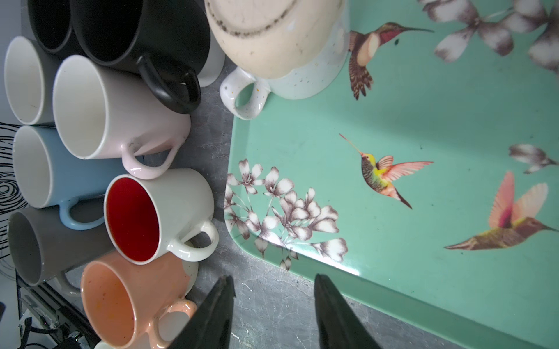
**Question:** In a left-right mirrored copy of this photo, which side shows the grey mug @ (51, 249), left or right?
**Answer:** Right

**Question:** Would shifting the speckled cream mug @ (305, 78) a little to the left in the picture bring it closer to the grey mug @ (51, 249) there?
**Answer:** Yes

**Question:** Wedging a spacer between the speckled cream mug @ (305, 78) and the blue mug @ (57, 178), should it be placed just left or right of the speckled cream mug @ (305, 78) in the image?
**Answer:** Left

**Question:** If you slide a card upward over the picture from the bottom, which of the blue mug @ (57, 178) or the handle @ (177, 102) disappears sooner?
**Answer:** The blue mug

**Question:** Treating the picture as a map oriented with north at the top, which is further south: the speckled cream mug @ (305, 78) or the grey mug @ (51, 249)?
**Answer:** The grey mug

